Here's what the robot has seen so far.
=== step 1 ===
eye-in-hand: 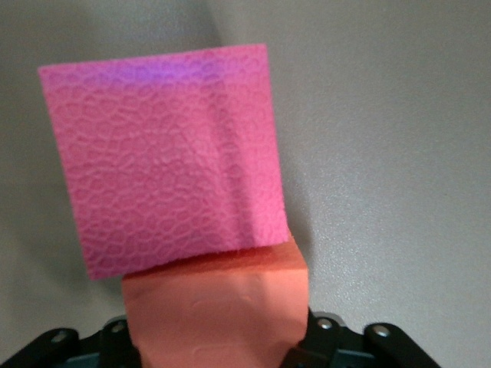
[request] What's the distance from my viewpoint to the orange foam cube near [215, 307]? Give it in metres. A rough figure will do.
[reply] 0.10
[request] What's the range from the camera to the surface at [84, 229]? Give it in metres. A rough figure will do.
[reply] 0.08
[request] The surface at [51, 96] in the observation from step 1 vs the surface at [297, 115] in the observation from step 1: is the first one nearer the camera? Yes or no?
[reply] Yes
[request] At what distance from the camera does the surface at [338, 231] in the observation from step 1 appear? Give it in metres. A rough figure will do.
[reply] 0.15
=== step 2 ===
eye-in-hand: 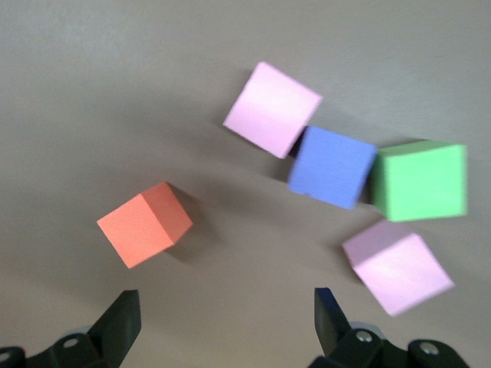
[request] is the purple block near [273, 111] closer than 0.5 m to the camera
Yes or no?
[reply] Yes
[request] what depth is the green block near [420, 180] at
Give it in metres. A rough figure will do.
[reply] 0.25
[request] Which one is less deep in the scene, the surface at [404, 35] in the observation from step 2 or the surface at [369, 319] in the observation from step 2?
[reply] surface at [404, 35] in the observation from step 2
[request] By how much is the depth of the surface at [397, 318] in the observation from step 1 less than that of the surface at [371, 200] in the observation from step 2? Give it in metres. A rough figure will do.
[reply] 0.15
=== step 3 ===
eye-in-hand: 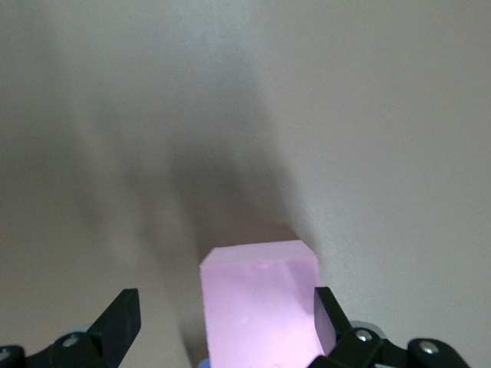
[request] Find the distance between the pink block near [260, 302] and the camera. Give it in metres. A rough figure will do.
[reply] 0.15
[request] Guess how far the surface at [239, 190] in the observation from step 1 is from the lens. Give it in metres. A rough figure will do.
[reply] 0.09
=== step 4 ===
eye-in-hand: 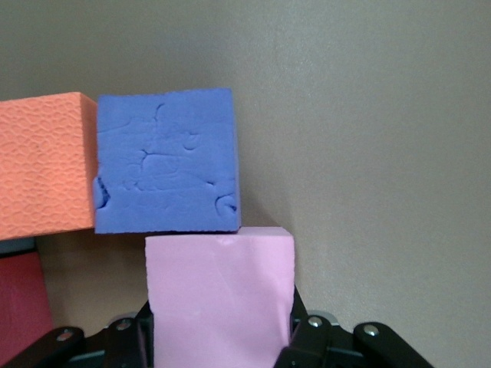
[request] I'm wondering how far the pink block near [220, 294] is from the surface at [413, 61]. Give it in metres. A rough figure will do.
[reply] 0.19
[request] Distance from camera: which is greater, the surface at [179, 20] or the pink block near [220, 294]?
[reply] surface at [179, 20]
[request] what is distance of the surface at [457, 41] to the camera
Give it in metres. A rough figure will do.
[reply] 0.19
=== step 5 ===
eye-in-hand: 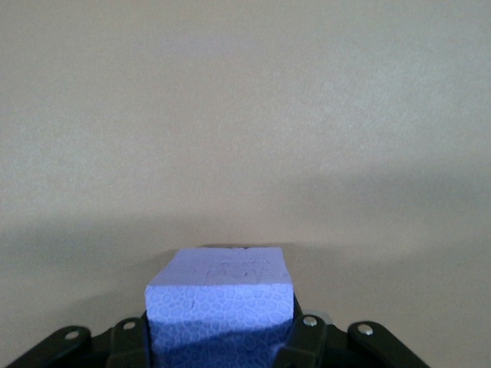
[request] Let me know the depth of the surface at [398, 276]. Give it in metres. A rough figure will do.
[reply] 0.19
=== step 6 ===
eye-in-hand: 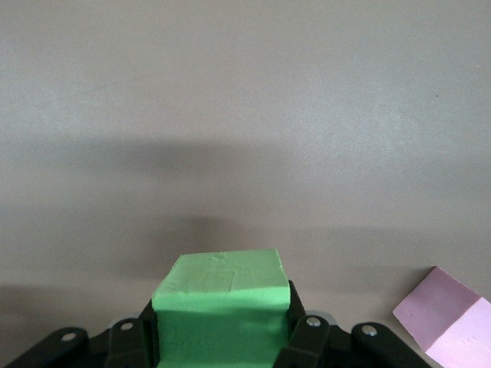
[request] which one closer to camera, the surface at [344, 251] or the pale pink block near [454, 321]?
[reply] pale pink block near [454, 321]
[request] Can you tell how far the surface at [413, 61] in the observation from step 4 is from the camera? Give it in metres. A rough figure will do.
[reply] 0.19
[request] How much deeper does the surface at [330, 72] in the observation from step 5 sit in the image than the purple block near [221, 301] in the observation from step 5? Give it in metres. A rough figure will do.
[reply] 0.07
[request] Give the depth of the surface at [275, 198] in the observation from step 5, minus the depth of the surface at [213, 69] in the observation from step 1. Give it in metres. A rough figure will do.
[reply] 0.10
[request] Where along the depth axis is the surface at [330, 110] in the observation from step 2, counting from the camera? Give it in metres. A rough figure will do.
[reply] 0.30
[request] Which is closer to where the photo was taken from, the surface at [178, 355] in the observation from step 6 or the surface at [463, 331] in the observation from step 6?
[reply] surface at [178, 355] in the observation from step 6
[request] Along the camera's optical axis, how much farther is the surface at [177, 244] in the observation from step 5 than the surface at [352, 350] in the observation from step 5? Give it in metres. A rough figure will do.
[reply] 0.08
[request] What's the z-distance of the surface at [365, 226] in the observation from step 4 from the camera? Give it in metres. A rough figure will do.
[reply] 0.18
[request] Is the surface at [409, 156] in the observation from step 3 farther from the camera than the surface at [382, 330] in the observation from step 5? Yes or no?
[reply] Yes
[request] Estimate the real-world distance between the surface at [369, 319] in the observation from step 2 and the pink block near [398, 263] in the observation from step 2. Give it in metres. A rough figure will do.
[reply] 0.11
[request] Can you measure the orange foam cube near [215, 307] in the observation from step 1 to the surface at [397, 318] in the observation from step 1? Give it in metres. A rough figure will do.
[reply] 0.12
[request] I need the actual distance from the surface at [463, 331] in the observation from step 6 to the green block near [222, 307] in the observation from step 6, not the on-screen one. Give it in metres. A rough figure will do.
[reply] 0.22
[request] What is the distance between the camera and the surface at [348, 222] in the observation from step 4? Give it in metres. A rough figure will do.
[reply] 0.18
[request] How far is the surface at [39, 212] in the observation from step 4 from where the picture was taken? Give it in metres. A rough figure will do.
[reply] 0.12
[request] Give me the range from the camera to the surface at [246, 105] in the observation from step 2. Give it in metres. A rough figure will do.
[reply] 0.26
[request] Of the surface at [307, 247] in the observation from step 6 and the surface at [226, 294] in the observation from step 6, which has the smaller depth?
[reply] surface at [226, 294] in the observation from step 6
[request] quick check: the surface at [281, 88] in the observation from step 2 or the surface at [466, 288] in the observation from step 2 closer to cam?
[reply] surface at [281, 88] in the observation from step 2
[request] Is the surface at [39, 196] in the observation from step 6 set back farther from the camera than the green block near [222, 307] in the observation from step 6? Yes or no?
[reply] Yes
